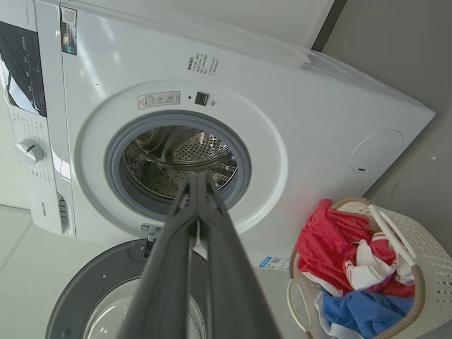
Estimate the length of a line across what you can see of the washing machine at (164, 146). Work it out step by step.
Real span ~ 87.2 cm
Endpoints: (23, 173), (415, 100)
Span in the image = sqrt((415 - 23)**2 + (173 - 100)**2) = 399 px
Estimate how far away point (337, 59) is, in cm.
81.2
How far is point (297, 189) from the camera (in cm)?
55.3
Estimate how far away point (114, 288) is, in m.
0.59
